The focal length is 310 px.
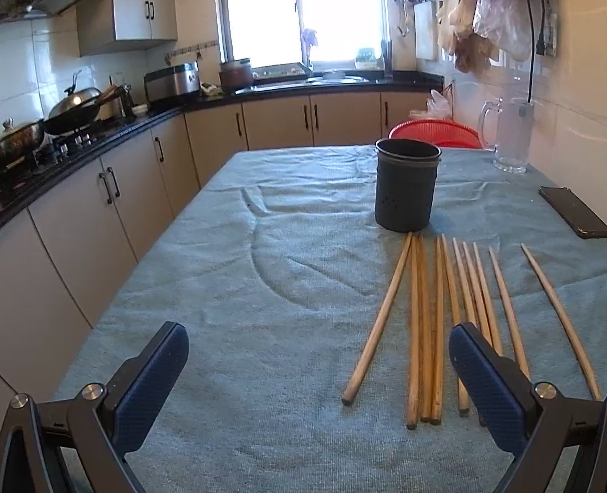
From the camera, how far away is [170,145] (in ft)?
4.71

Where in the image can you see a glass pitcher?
(513,135)

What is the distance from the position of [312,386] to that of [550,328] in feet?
0.74

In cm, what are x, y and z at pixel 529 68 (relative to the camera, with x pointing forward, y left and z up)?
(58.2, -63.0, 49.9)

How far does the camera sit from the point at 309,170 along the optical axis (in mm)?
569

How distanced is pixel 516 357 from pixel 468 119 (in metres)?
1.22

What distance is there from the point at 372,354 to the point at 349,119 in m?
1.48

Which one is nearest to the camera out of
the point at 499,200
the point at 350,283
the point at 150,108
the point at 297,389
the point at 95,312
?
the point at 297,389

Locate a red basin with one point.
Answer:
(435, 135)

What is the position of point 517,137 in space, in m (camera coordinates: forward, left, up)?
(0.488, -0.434, 0.220)

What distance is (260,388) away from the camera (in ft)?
0.69

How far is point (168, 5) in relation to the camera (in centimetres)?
149.1

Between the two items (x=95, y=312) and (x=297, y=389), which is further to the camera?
(x=95, y=312)

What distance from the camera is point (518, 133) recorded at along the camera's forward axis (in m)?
0.48

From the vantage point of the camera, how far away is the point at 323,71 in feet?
5.92

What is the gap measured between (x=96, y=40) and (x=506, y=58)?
6.257 feet

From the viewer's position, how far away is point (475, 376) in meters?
0.08

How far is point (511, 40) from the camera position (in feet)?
1.82

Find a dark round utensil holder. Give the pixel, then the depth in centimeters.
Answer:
[406, 185], 33.6 centimeters

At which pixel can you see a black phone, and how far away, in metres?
(574, 211), 0.358 metres
